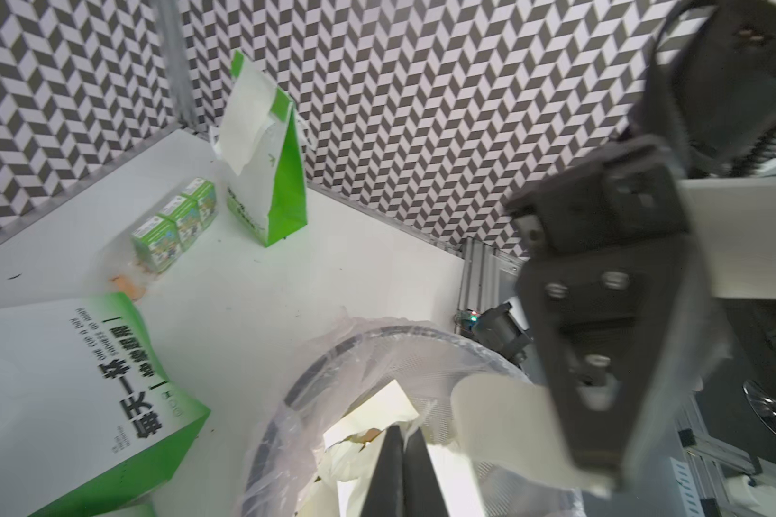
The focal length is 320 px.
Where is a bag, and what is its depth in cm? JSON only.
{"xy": [259, 148], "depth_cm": 46.0}
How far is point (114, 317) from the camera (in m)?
0.348
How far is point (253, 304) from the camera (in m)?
0.516
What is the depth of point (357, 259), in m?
0.639
